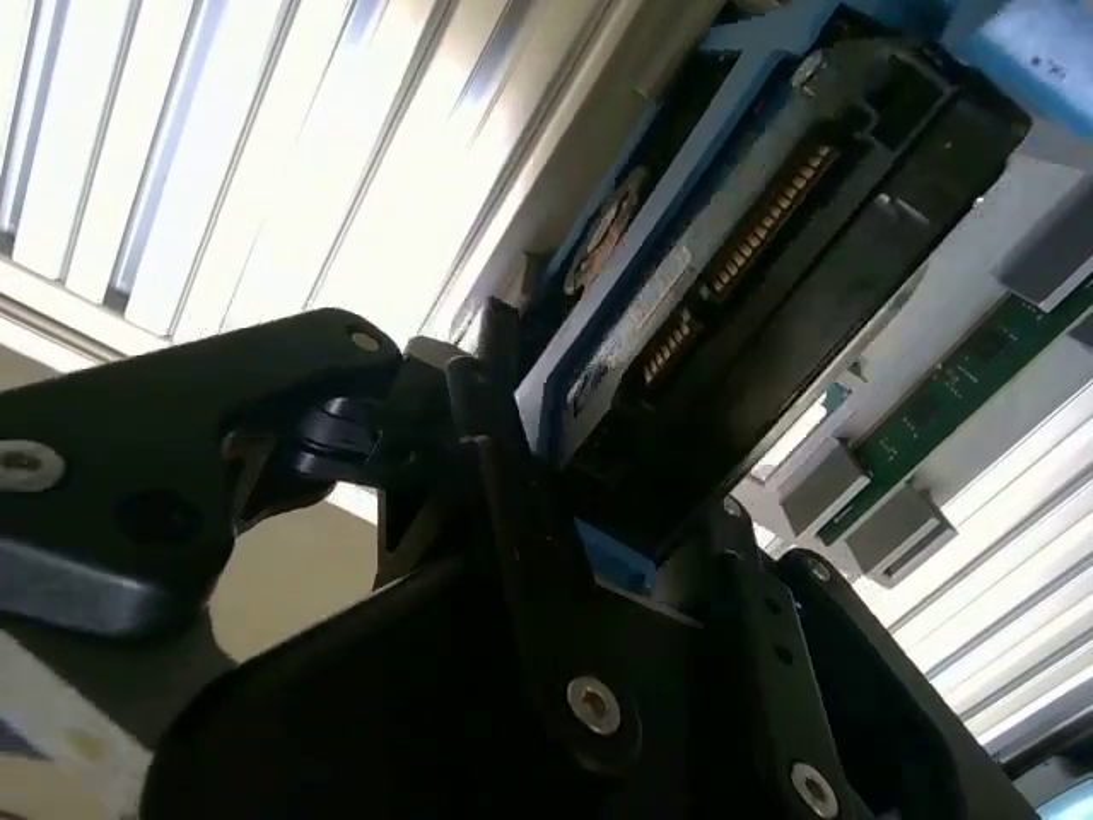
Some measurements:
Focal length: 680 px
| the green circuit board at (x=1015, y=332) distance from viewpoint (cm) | 22 |
